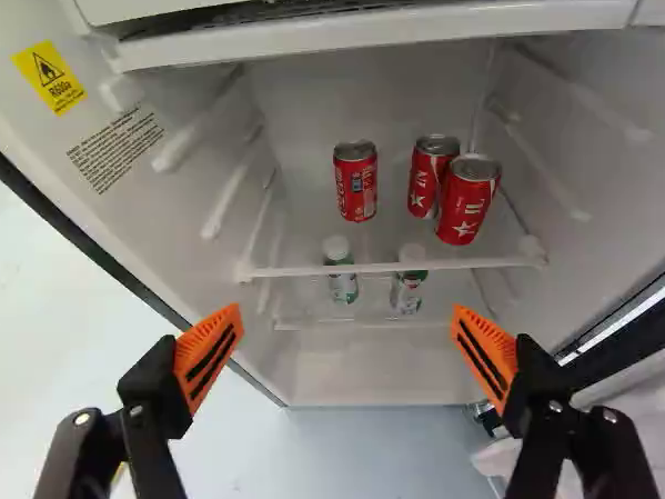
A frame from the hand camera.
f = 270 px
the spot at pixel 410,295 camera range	0.428m.
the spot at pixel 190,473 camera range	0.528m.
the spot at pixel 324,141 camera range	0.501m.
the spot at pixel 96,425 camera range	0.101m.
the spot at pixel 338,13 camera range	0.166m.
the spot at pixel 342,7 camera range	0.168m.
